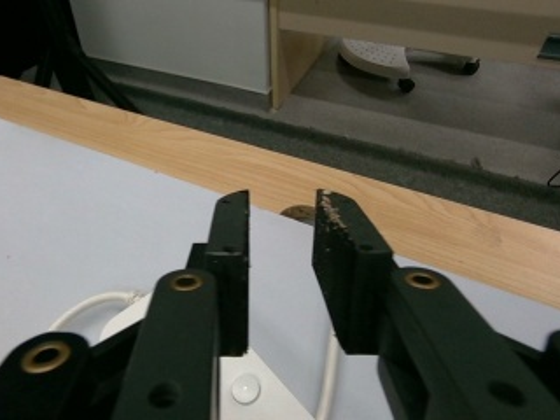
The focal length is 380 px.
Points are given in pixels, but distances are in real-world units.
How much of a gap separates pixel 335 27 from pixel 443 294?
1400mm

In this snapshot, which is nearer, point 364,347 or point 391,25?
point 364,347

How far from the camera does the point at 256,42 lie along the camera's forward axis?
142.5 cm

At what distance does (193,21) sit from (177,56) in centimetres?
19.2

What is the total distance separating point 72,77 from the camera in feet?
4.390

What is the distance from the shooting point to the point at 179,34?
1.528 meters

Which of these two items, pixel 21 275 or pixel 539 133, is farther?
pixel 539 133

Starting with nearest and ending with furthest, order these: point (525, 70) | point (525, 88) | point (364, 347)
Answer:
1. point (364, 347)
2. point (525, 88)
3. point (525, 70)

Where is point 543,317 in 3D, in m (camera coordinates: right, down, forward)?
(0.173, 0.071, 0.263)

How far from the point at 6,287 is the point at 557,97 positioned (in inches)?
80.40

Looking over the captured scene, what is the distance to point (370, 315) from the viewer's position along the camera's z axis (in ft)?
0.263

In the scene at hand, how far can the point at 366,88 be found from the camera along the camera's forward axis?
1.752m

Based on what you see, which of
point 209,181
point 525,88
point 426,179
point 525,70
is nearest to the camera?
point 209,181

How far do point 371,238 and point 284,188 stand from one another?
30.2cm

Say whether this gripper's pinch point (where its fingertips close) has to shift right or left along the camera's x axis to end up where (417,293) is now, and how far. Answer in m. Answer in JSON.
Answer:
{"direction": "right", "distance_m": 0.024}

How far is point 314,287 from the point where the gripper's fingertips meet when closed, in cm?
17.3

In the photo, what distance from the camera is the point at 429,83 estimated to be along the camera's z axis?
1.777 m

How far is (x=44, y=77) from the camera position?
4.323 ft

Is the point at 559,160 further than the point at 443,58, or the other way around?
the point at 443,58

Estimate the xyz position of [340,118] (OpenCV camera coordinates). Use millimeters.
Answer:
(245, -378, 1585)

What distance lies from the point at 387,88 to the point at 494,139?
503 mm

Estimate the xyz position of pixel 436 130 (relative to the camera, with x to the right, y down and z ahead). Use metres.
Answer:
(0.604, -0.309, 1.520)

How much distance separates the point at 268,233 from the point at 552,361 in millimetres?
256

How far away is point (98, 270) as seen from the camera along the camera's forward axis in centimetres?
28.7

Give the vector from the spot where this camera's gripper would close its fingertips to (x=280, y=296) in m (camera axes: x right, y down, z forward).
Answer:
(0.000, 0.055, 0.159)

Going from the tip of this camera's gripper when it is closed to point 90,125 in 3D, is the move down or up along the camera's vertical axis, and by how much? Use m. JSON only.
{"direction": "up", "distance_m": 0.114}

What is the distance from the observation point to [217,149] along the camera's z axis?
425mm
